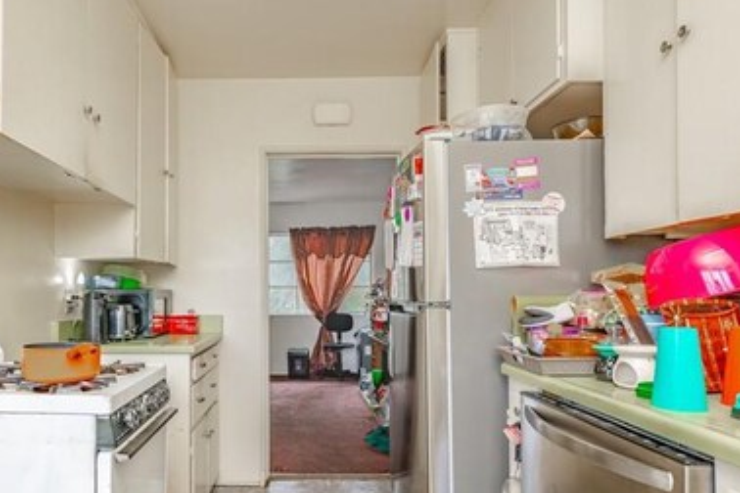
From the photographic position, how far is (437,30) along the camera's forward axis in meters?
2.95

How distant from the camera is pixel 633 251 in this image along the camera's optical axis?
1988 millimetres

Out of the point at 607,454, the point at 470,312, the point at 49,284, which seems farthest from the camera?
the point at 49,284

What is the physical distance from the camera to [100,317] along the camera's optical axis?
2.47m

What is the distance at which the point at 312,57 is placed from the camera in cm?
318

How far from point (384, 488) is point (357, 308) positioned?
4.36 meters

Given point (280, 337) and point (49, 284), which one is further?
point (280, 337)

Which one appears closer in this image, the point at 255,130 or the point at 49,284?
the point at 49,284

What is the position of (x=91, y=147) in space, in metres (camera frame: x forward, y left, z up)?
(1.93, 0.99, 0.35)

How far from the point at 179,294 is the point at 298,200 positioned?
162 inches

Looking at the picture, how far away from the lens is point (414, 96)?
139 inches

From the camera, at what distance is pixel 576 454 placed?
1316 millimetres

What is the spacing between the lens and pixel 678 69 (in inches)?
63.4

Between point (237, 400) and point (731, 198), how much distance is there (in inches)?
105

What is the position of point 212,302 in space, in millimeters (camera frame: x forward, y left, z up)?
(3339, 964, -342)

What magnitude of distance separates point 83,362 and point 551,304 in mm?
1353

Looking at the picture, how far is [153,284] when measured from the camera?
130 inches

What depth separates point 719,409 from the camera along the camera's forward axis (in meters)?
1.17

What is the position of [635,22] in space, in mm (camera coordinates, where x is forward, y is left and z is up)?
(1824, -751, 640)

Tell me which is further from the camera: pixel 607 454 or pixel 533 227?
pixel 533 227

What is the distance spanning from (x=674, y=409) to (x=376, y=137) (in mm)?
2598

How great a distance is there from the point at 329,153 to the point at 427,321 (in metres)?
1.86

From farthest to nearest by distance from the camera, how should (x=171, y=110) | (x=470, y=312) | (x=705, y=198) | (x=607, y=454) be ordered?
(x=171, y=110)
(x=470, y=312)
(x=705, y=198)
(x=607, y=454)
